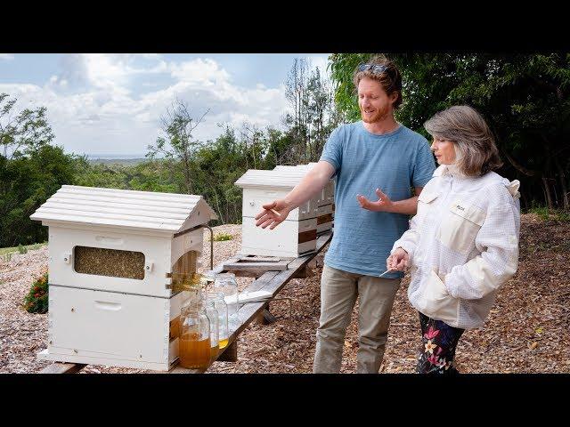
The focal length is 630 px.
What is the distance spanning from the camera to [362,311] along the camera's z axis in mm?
2975

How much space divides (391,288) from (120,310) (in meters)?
1.22

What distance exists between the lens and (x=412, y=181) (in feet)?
9.68

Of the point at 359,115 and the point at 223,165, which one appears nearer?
the point at 359,115

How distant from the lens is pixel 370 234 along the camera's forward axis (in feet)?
9.57

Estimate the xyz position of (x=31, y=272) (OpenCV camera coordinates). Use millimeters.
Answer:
(-3600, 841, 8961)

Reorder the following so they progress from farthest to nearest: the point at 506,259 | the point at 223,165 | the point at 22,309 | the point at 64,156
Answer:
the point at 64,156
the point at 223,165
the point at 22,309
the point at 506,259

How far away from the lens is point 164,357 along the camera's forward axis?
8.30ft

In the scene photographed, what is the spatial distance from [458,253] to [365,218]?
604 mm

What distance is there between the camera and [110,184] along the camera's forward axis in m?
19.8

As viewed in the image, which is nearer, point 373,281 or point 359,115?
point 373,281

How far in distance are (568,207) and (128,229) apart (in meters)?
9.29

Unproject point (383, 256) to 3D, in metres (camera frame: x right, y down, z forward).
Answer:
(0.45, 0.20, 2.90)

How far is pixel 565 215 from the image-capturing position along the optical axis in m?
9.56

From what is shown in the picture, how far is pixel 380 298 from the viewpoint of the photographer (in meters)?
2.92

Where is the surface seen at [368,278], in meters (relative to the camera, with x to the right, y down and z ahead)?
(0.39, 0.30, 2.93)

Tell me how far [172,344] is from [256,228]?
2.42 m

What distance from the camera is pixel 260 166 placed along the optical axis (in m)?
15.8

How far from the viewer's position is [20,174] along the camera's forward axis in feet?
61.9

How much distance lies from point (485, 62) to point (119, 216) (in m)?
8.20

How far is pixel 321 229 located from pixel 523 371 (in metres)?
2.04

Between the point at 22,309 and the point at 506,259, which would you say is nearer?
the point at 506,259

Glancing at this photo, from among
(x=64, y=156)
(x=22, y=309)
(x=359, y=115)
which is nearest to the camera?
(x=22, y=309)
